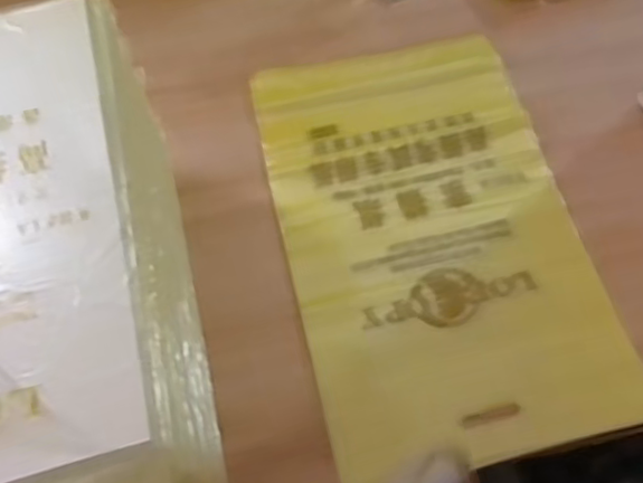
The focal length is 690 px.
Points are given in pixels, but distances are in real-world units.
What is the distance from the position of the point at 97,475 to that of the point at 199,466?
0.456ft

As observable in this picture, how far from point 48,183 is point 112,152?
0.152ft

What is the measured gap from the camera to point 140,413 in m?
0.382

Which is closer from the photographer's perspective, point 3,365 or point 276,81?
point 3,365

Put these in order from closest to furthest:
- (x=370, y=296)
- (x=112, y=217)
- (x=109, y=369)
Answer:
(x=109, y=369), (x=112, y=217), (x=370, y=296)

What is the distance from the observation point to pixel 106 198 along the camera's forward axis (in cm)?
46.2

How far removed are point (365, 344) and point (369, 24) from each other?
431 mm

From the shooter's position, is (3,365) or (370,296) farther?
(370,296)

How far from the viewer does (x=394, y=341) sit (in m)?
0.638

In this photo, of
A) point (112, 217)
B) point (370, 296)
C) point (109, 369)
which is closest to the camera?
point (109, 369)

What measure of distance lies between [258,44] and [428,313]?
1.342ft

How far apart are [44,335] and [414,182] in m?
0.428

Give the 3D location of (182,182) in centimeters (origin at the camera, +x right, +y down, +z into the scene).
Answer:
(-15.0, -6.4, 75.6)

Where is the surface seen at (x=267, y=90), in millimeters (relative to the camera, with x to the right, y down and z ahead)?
(-63, -178, 811)

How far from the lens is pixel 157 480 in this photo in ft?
1.202

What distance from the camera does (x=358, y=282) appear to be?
675mm

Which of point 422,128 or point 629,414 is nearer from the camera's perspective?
point 629,414

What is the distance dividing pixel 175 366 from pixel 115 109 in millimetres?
195

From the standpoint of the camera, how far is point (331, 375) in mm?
630

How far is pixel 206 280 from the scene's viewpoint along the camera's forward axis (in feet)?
2.249

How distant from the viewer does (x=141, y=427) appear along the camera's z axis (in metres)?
0.377

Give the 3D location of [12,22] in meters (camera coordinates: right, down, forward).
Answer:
(-0.243, -0.172, 0.555)

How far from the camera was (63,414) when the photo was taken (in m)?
0.383
